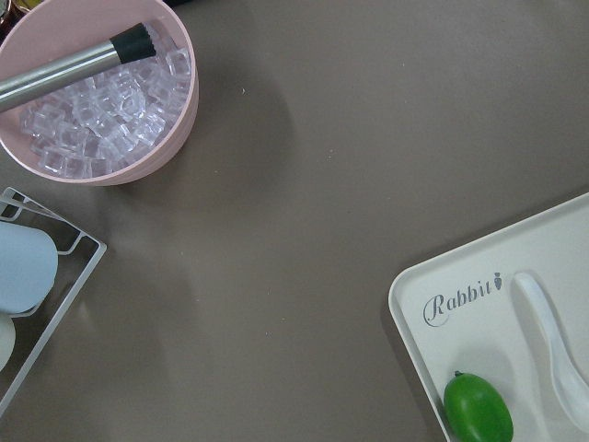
[request] Give the depth of the surface at (x=152, y=136) relative to the camera. (Unit: cm) Number only.
[reply] 40.0
[request] Distance of the surface at (x=239, y=244) from the lens, in cm? Number only.
[reply] 45.2
[request] How much distance separates the camera from the surface at (x=234, y=265), in cm? Number only.
[reply] 44.8
[request] Estimate the camera's range to the surface at (x=467, y=238). (Unit: cm) Number only.
[reply] 43.7
